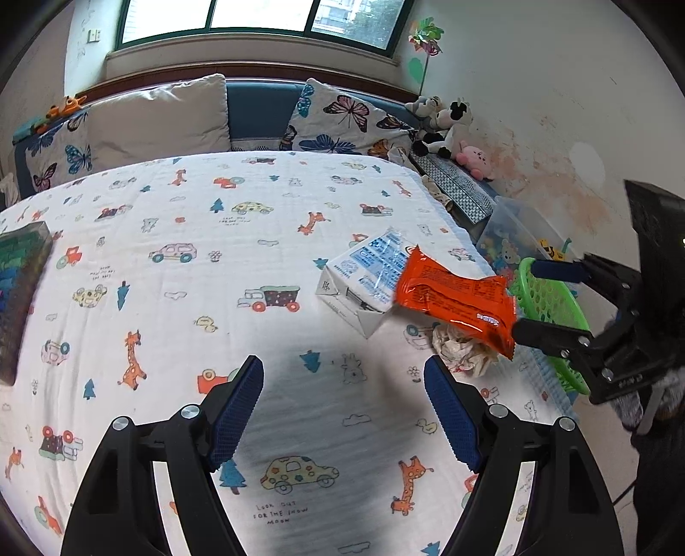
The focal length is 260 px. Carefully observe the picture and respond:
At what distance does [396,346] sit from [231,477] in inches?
6.88

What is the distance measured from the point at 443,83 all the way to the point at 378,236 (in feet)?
4.988

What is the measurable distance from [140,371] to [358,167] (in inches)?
18.62

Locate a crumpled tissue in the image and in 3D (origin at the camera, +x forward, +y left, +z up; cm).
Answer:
(463, 350), at (20.3, -10.2, -5.0)

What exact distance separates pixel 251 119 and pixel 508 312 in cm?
114.4

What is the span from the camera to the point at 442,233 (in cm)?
38.4

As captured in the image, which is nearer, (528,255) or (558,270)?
(558,270)

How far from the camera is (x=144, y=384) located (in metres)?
0.149

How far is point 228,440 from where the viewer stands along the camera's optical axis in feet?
0.243

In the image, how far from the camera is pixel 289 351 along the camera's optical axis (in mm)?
203

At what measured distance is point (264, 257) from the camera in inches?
10.21

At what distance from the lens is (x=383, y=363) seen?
8.57 inches

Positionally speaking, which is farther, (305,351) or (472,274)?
(472,274)

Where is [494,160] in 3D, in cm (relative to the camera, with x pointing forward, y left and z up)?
(101.9, -74.8, 64.3)

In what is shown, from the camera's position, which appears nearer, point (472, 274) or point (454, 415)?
point (454, 415)

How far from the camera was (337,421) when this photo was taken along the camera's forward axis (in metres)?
0.176

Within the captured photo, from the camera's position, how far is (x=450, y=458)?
17.2cm

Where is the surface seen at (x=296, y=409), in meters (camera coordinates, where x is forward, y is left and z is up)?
(0.175, 0.033, -0.085)
